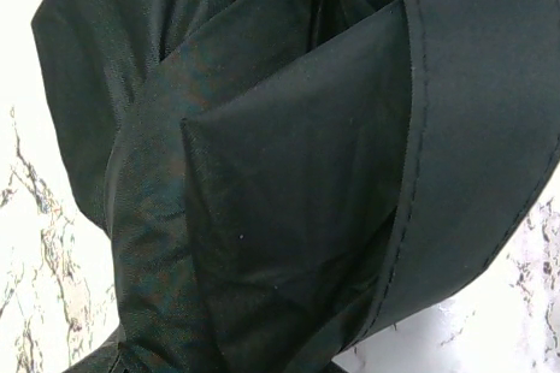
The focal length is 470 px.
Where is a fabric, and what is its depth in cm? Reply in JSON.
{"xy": [305, 149], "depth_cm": 7.3}
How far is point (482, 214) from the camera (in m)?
0.08
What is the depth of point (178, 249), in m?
0.09
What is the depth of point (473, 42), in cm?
7.0
